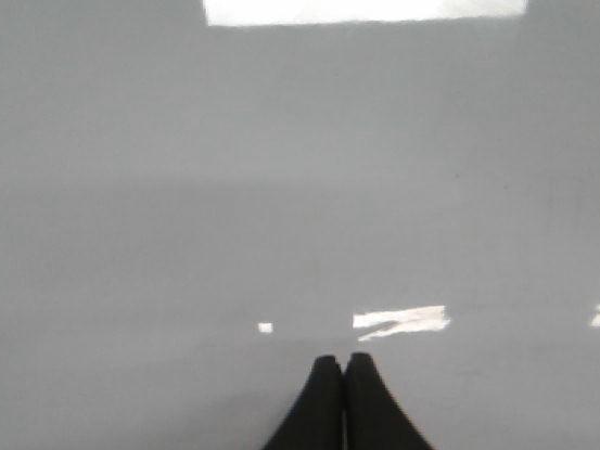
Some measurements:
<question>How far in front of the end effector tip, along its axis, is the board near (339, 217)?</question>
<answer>Around 43 millimetres to go.</answer>
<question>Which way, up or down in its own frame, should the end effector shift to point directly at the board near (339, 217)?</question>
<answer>Go up.</answer>
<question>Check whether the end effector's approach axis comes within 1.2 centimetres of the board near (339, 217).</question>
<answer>no</answer>
